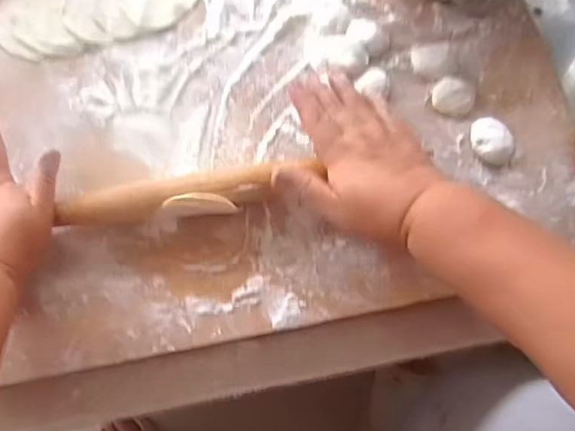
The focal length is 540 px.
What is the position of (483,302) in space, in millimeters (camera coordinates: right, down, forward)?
(115, 53, 340)

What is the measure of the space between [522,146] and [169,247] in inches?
11.60

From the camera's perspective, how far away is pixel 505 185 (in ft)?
1.493

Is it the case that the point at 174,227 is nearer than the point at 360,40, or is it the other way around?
the point at 174,227

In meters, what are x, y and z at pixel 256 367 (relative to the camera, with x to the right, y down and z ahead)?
(-0.025, 0.118, 0.413)

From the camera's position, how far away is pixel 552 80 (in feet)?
1.591

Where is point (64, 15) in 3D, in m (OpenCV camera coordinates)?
(-0.196, -0.176, 0.459)

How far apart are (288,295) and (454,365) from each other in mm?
446

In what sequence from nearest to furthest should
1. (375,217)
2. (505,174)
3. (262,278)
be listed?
(375,217) < (262,278) < (505,174)

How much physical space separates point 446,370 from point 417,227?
18.78 inches

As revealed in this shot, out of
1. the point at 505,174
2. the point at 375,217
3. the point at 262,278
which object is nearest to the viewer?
the point at 375,217

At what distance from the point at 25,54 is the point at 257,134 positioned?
0.214 m

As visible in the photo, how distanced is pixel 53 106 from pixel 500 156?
0.365 meters

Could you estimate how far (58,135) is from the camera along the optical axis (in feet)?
1.401

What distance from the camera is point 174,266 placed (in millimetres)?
408

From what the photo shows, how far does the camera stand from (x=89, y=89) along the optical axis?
44.6 centimetres

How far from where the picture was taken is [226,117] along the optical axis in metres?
0.451

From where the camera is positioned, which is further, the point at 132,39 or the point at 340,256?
the point at 132,39

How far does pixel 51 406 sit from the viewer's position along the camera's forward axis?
40.1 centimetres

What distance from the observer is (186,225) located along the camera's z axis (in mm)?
421

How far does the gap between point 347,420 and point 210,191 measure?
54.2 cm

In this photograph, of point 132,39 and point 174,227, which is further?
point 132,39

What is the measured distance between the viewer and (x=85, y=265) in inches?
15.74
